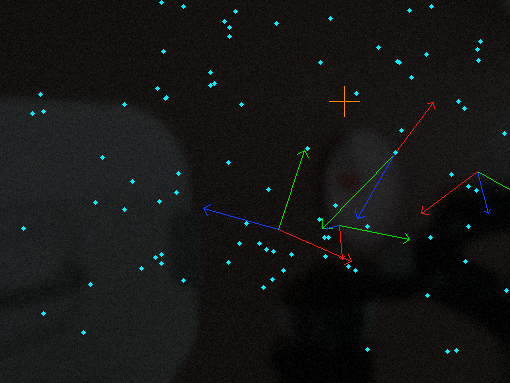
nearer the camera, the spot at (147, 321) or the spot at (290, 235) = the spot at (147, 321)
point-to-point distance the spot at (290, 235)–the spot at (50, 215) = 42 cm
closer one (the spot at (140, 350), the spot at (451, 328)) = the spot at (140, 350)
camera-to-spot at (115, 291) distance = 41 cm
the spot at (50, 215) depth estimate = 38 cm
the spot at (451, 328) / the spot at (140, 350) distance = 82 cm
